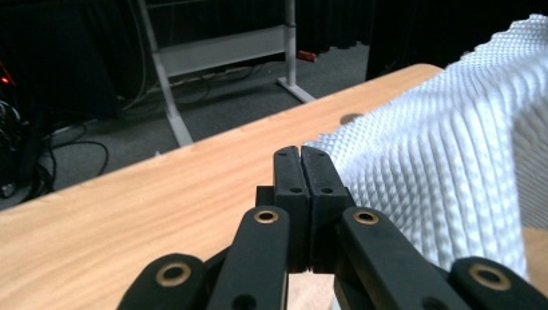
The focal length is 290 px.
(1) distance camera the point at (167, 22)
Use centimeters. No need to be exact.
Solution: around 160 cm
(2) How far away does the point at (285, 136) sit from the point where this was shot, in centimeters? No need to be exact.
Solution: around 39 cm
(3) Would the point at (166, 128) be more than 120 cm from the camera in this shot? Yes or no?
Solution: yes
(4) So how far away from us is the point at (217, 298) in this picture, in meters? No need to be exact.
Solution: around 0.05 m
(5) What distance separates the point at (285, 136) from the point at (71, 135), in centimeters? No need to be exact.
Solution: around 155 cm
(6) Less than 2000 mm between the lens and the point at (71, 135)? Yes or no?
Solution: yes
